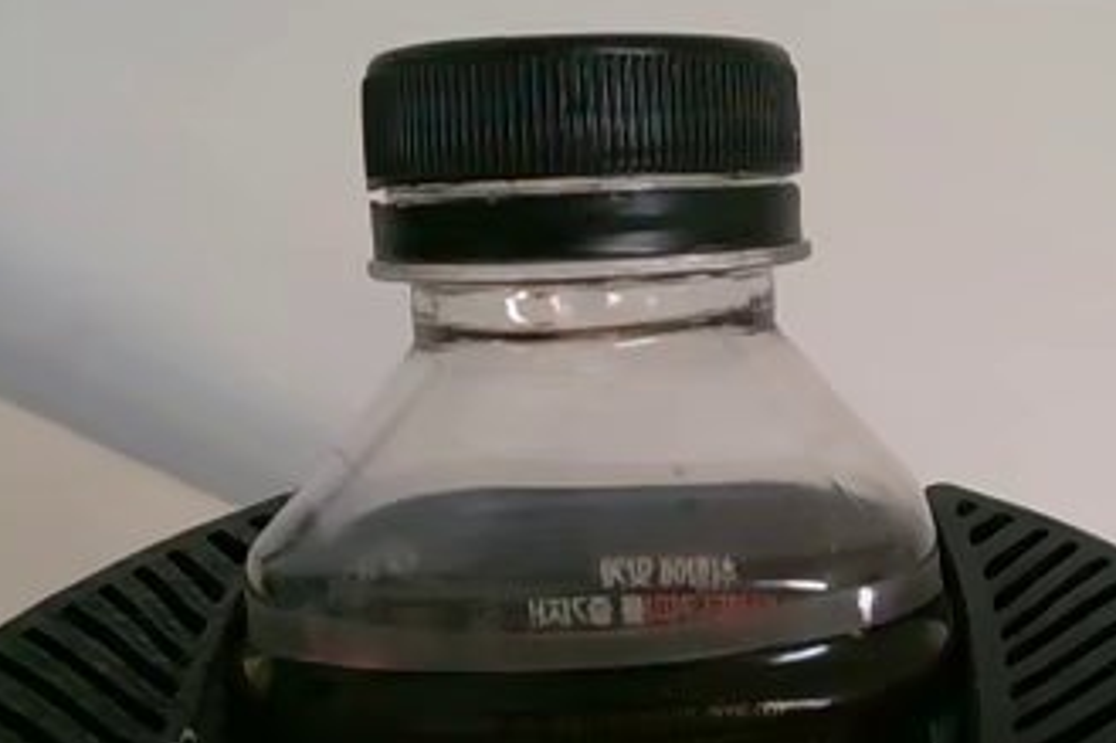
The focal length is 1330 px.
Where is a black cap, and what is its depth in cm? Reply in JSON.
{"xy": [513, 106], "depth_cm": 9.7}
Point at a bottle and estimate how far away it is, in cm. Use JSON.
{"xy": [598, 687], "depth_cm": 9.0}
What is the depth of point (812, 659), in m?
0.09
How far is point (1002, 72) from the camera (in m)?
0.57
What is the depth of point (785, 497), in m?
0.10
